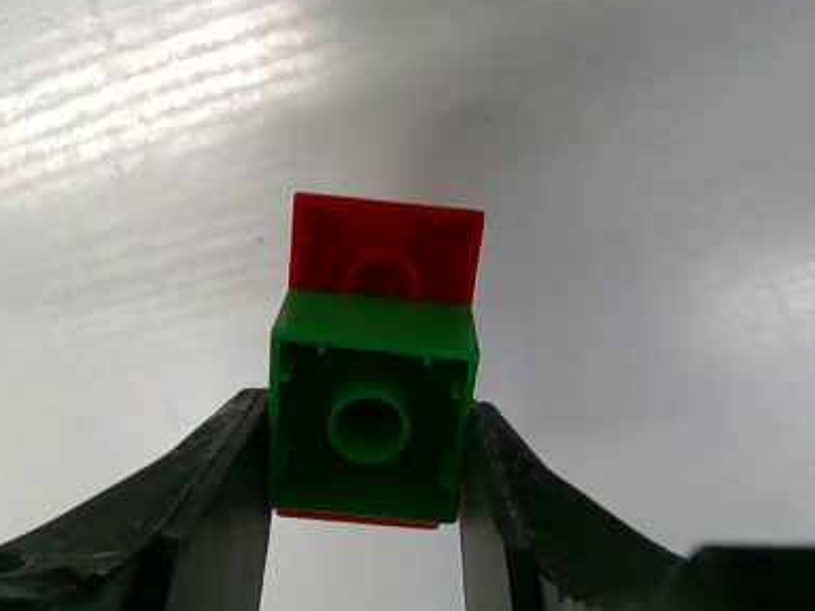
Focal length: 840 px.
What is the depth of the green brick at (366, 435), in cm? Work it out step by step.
Physical size ≈ 3.7 cm
Endpoints: (360, 514), (379, 300)
Size in the image = √((379 − 360)² + (514 − 300)²) = 215 px
Distance from the camera = focal length × physical size ÷ size in the image = 840 × 3.7 ÷ 215 = 14.5 cm
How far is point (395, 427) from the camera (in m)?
0.141
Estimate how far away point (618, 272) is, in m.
0.218
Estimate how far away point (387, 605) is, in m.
0.251
